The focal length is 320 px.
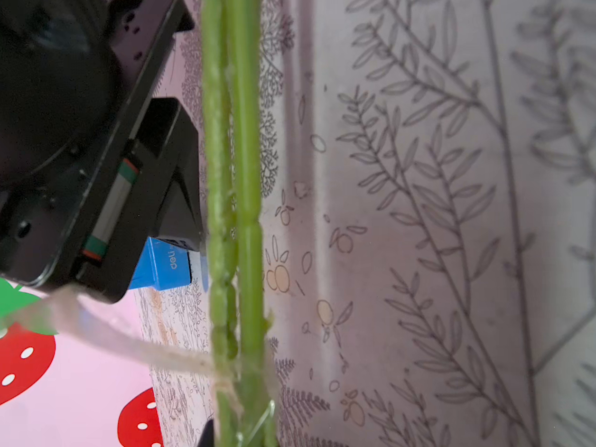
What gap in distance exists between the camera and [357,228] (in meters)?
0.092

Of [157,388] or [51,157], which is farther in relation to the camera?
[157,388]

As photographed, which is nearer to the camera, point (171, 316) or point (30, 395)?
point (171, 316)

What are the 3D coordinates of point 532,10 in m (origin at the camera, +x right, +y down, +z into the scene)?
(0.035, -0.031, 0.060)

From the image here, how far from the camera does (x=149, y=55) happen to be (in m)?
0.103

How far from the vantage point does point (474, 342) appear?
74 millimetres

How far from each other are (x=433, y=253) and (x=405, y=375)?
34 mm

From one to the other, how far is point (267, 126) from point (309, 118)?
0.066 ft

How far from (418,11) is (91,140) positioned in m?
0.092

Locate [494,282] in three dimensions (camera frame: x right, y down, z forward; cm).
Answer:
(3.7, 1.1, 6.9)

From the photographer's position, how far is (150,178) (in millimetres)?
118

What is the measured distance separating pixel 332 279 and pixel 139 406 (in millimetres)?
466

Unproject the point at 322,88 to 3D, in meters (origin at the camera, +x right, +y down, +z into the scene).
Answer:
(0.005, -0.034, 0.092)

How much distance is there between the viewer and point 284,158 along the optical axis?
4.29 inches

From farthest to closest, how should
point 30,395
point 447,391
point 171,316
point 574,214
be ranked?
point 30,395, point 171,316, point 447,391, point 574,214

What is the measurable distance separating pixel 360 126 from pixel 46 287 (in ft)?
0.319

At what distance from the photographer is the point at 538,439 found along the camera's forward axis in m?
0.069

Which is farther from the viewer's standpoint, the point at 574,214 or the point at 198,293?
the point at 198,293

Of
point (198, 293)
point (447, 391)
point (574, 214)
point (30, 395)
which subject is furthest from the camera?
point (30, 395)

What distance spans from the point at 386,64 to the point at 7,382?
49.6cm

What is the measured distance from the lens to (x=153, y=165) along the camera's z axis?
0.117 meters

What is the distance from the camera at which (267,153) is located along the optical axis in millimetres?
115

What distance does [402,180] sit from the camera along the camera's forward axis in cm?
8.0
